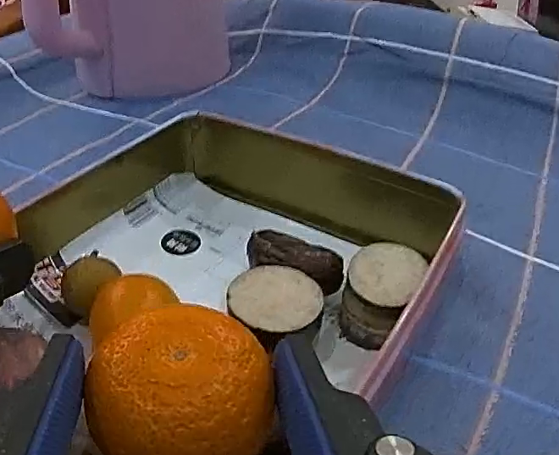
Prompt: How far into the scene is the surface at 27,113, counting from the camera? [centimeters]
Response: 36.6 cm

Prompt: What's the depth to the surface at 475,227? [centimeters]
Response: 26.7 cm

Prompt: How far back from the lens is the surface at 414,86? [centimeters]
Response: 38.5 cm

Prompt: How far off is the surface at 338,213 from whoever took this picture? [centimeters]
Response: 25.0 cm

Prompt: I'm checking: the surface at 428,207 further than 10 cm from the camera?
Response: Yep

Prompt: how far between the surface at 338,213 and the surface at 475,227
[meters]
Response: 0.080 m

